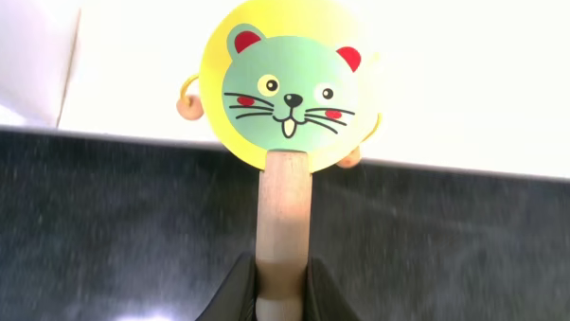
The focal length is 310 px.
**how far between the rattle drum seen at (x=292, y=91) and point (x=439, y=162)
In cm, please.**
About 13 cm, straight-line.

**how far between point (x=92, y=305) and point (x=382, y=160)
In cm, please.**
About 20 cm, straight-line.

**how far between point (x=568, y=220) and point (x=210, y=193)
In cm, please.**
About 35 cm, straight-line.

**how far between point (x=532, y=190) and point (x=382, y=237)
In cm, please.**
About 17 cm, straight-line.

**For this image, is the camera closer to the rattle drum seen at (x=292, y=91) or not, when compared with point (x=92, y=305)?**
yes

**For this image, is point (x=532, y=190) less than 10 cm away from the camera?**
no

